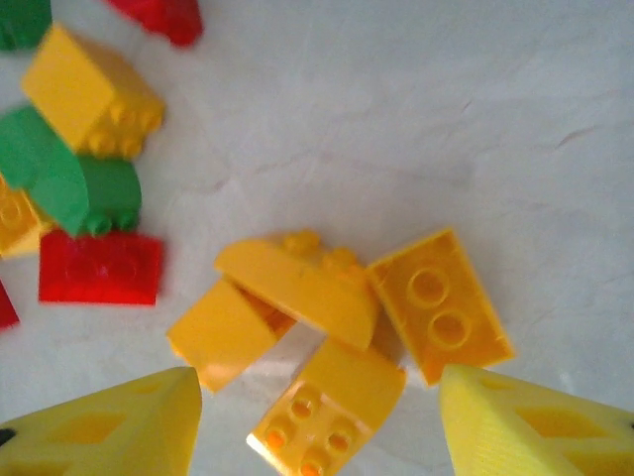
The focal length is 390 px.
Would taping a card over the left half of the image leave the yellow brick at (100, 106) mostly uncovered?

No

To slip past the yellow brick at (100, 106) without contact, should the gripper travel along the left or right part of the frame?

Right

